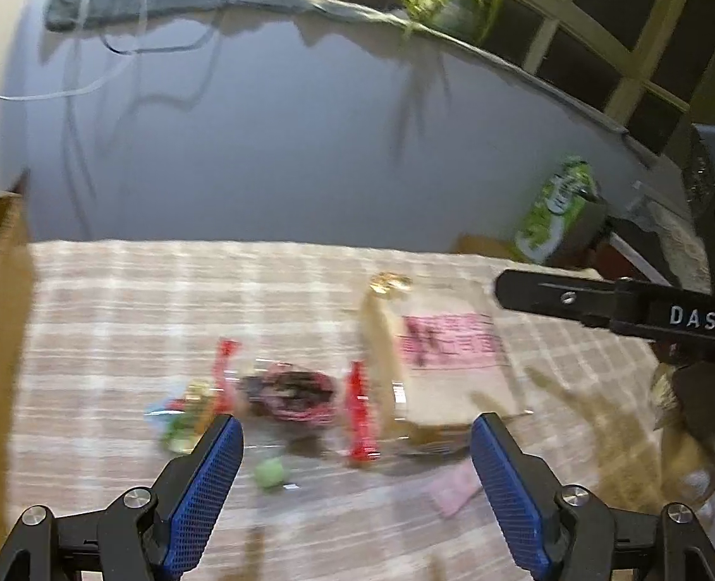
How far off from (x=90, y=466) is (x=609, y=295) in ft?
0.773

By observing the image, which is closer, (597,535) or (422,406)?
(597,535)

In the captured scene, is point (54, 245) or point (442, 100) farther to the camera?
point (442, 100)

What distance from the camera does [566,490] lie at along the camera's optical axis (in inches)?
2.81

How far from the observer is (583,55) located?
4.572 ft

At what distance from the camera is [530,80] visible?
0.677 meters

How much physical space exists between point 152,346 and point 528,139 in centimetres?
86.1

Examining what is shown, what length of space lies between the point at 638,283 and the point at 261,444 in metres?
0.184

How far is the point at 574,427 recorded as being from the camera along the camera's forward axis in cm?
25.4

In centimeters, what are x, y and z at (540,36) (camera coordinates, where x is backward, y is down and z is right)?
(-130.4, -113.0, 79.5)

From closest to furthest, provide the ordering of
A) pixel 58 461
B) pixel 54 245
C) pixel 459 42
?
pixel 58 461 < pixel 54 245 < pixel 459 42

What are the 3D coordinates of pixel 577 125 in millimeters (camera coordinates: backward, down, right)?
(-780, -412, 533)

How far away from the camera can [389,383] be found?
208 millimetres

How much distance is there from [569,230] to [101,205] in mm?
1016

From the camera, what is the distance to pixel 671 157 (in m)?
0.836

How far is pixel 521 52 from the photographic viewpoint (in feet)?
4.497

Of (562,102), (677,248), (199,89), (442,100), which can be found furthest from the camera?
(677,248)

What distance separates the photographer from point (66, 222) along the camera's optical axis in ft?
1.960

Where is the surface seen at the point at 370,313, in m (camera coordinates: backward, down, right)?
(-0.249, 0.015, 0.008)

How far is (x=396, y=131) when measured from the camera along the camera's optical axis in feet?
2.293

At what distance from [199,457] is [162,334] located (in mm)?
147

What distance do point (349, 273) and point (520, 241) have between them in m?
0.786

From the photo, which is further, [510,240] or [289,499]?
[510,240]
